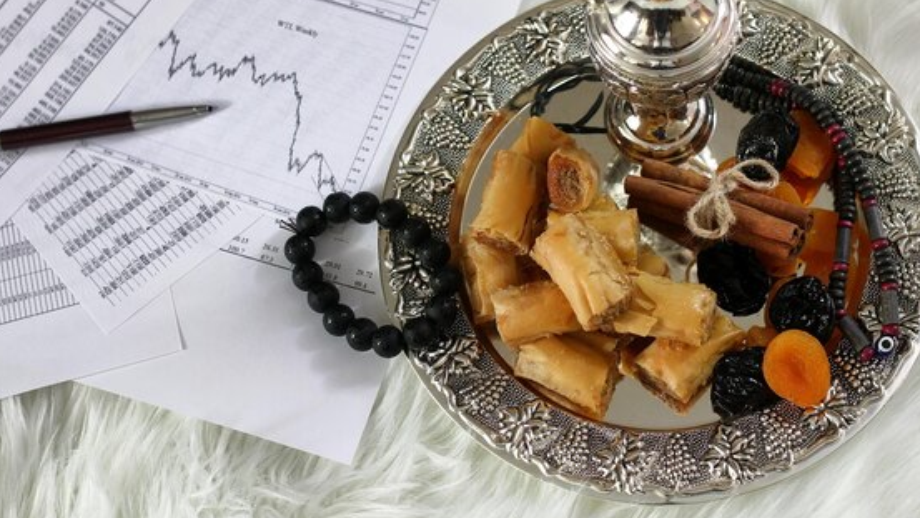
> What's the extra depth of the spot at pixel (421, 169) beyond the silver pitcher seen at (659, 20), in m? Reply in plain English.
Depth-wise, the spot at pixel (421, 169) exceeds the silver pitcher seen at (659, 20) by 0.134 m.
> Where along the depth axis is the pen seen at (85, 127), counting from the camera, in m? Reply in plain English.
The pen seen at (85, 127) sits 0.947 m from the camera.
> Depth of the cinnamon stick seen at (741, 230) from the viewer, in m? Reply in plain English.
From the viewpoint of this photo, the cinnamon stick seen at (741, 230) is 0.849 m away.
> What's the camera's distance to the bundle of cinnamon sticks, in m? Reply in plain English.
The camera depth at the bundle of cinnamon sticks is 0.850 m.
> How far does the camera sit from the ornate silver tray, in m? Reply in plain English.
In this image, the depth of the ornate silver tray is roughly 0.854 m.
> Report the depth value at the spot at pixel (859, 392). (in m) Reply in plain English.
The estimated depth of the spot at pixel (859, 392) from the camera is 0.840 m.
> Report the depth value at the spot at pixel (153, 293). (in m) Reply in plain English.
In this image, the depth of the spot at pixel (153, 293) is roughly 0.922 m.
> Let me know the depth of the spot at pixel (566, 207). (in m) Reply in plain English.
In camera coordinates, the spot at pixel (566, 207) has a depth of 0.856 m.
